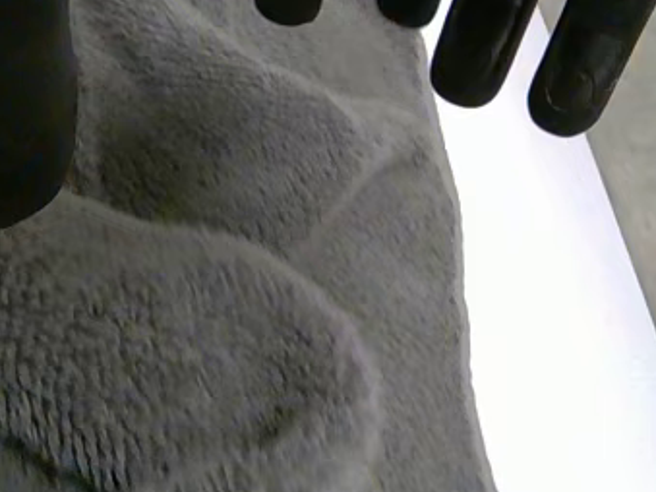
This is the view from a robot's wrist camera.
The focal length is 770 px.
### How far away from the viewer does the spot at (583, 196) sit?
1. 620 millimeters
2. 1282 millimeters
1. 620 millimeters

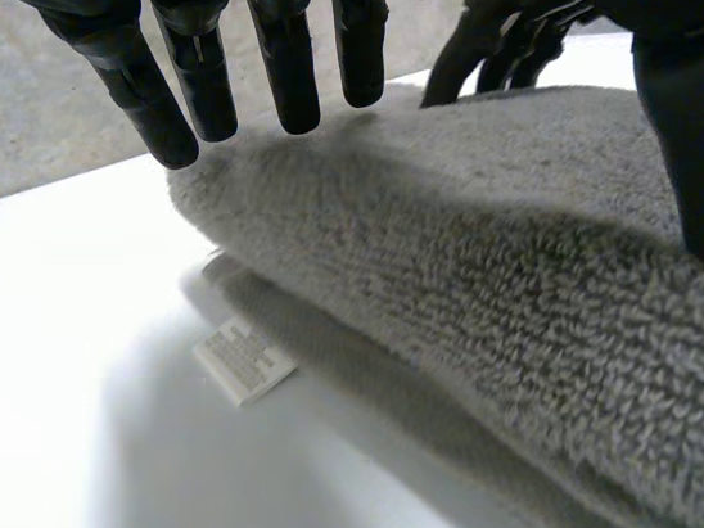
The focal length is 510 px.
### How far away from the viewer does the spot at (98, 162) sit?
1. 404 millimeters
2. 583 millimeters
2. 583 millimeters

